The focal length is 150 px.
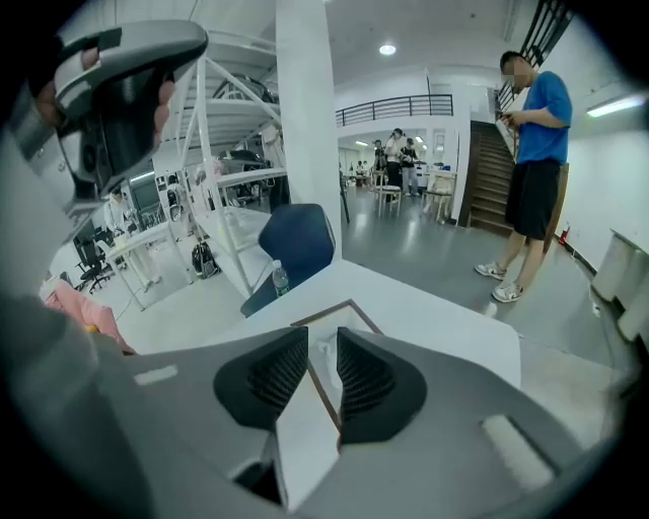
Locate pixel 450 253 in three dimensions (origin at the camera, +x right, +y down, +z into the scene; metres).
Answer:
(1.228, 0.001, 1.240)

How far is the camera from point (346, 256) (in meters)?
1.47

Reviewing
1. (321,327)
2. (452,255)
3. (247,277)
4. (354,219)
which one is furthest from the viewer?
(354,219)

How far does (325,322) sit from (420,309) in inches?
9.77

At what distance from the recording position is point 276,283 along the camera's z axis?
0.62 m

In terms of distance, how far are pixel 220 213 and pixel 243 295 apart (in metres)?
0.68

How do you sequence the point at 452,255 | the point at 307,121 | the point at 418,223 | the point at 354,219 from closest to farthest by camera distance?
the point at 307,121, the point at 452,255, the point at 418,223, the point at 354,219

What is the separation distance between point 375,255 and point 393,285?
1.02 metres

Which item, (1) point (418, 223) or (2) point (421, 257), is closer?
(2) point (421, 257)

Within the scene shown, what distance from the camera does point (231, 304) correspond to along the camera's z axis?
4.070ft

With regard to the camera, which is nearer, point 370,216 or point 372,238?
point 372,238

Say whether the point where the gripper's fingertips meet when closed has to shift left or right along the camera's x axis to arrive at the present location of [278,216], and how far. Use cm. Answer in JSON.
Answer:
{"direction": "left", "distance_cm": 24.8}

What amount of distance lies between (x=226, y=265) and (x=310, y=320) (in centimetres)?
160.8

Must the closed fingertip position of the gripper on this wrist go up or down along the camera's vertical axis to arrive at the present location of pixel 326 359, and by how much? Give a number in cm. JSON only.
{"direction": "down", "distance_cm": 14.3}

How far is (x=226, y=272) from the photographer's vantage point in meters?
1.37

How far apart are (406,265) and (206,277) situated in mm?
2188

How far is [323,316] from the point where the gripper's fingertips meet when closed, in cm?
16.6

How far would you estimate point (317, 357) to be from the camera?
0.863ft

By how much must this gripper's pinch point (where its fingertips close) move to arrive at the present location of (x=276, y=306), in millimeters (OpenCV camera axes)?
(-120, 89, 282)

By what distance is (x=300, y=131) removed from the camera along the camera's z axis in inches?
25.88

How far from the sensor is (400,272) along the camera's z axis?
114.6cm

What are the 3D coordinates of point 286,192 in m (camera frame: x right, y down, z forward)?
(-0.532, -0.877, 2.058)

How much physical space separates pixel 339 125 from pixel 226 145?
19.880ft

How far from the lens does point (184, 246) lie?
2755 millimetres

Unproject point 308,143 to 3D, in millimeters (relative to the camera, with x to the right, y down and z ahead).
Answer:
(-76, -555, 672)

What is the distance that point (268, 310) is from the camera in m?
0.38

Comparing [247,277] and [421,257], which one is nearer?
[247,277]
